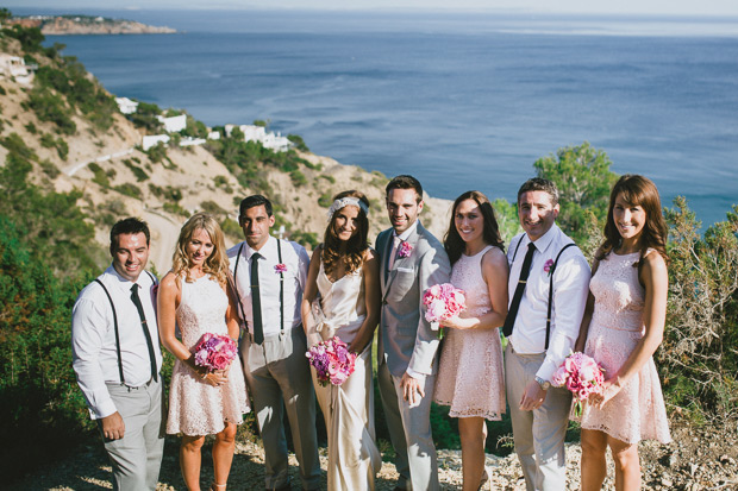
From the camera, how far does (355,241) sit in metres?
5.16

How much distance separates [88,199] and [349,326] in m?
45.0

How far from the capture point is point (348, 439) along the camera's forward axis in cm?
510

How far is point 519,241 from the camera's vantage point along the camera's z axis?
4875 mm

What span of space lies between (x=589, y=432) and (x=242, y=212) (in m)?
3.46

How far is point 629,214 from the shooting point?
4.21 metres

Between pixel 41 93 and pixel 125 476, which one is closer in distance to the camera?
pixel 125 476

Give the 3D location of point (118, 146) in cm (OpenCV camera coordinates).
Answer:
(-2594, -1023, 6178)

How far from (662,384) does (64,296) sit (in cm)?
1233

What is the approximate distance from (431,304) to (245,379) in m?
2.08

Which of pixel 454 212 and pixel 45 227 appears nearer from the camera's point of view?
pixel 454 212

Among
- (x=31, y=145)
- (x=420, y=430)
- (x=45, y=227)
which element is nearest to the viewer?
(x=420, y=430)

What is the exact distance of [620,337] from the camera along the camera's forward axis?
170 inches

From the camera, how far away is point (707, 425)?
6.65m

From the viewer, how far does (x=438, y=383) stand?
512 cm

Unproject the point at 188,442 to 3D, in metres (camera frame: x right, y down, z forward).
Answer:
(-1.58, 1.73, 5.24)

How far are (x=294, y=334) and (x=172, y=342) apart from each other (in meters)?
1.14

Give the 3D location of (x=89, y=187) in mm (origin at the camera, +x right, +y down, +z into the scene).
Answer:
(-22090, -4616, 47219)

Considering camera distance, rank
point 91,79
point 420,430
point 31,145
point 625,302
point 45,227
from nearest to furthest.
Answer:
point 625,302, point 420,430, point 45,227, point 31,145, point 91,79

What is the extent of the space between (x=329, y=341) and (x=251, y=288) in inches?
37.6

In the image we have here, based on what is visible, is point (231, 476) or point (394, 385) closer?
point (394, 385)

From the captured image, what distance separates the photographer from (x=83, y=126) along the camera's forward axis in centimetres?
5900

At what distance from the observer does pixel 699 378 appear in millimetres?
7223
